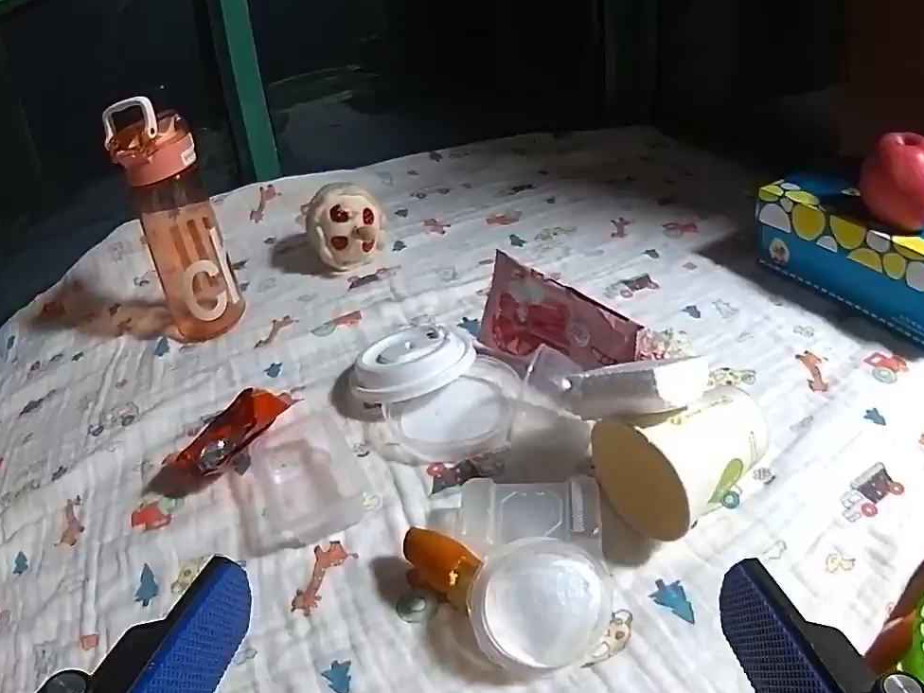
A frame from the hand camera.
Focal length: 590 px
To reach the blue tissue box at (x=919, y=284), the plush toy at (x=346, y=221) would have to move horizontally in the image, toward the right.
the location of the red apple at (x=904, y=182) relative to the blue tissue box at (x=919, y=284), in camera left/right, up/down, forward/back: 1.2cm left, 8.2cm up and 1.2cm back
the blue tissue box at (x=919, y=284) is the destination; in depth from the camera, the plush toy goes closer
